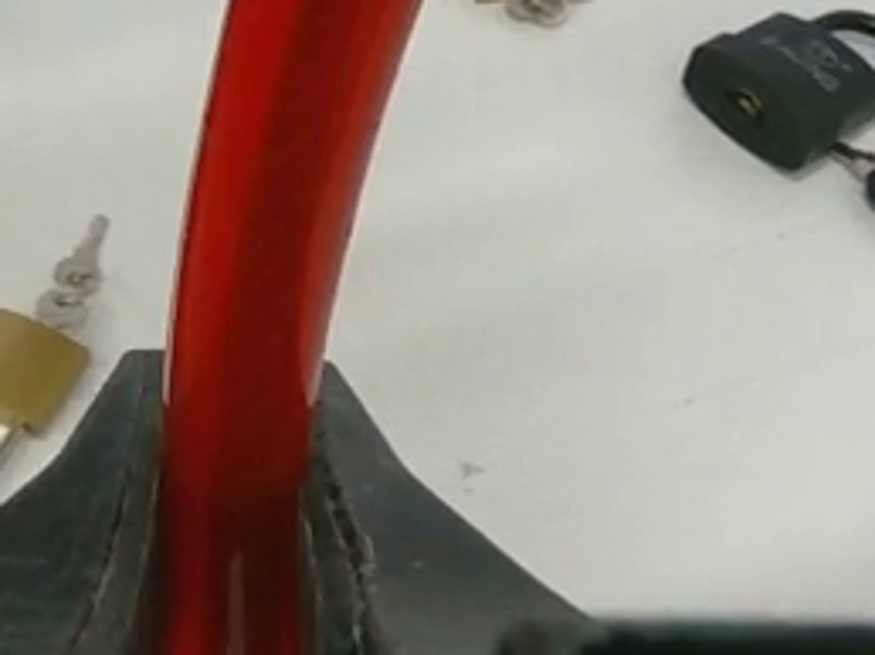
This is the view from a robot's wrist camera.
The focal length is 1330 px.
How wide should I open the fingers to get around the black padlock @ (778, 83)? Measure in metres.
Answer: 0.053
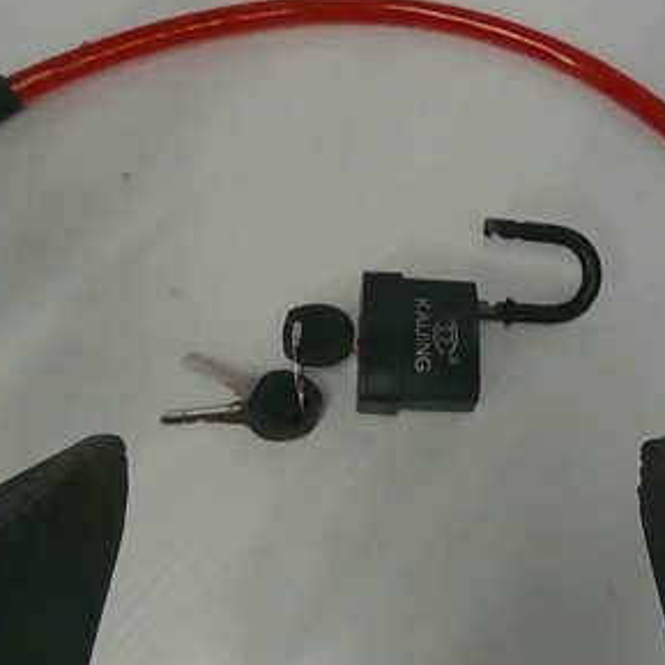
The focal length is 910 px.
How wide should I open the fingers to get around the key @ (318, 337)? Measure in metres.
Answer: 0.029
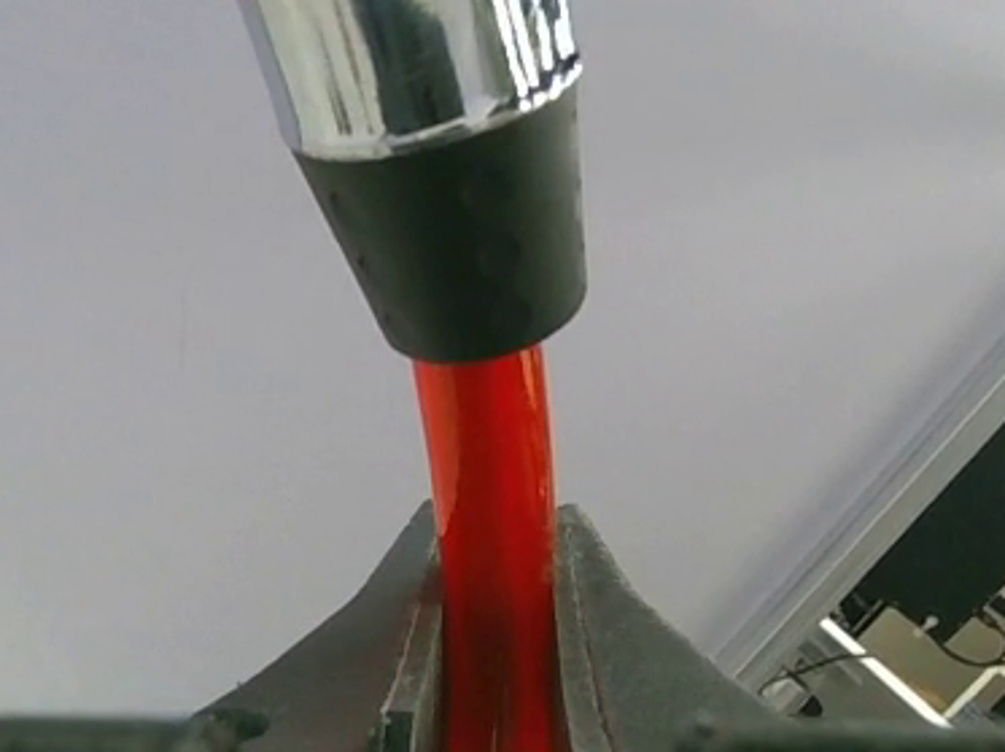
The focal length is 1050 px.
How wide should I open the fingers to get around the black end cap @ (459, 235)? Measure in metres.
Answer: 0.019
